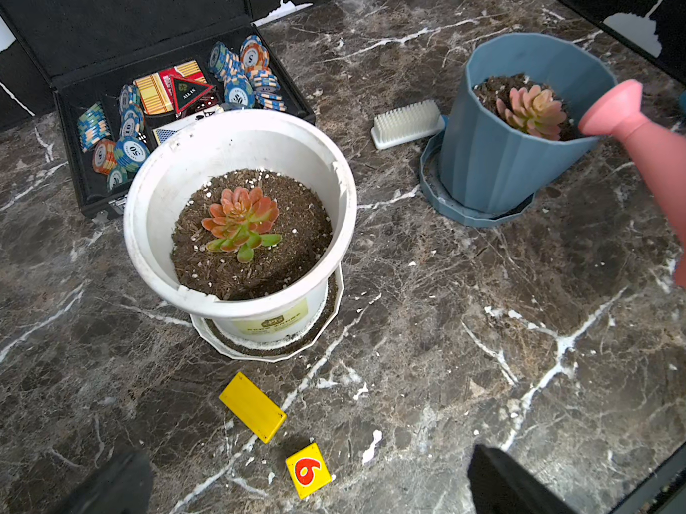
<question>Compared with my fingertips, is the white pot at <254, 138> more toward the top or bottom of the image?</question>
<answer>top</answer>
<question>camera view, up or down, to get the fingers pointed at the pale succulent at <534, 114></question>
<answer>up</answer>
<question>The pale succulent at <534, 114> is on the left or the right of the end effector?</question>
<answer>right</answer>
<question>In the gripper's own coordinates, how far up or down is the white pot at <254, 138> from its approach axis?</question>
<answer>up by 2.1 inches</answer>
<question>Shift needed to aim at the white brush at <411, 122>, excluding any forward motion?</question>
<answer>right by 5.0 inches, up by 2.2 inches</answer>
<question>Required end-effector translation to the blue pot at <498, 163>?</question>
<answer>right by 6.9 inches, up by 1.3 inches, forward by 10.2 inches</answer>
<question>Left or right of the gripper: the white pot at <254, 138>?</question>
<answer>left</answer>
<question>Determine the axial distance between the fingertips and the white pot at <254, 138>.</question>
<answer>9.4 inches</answer>
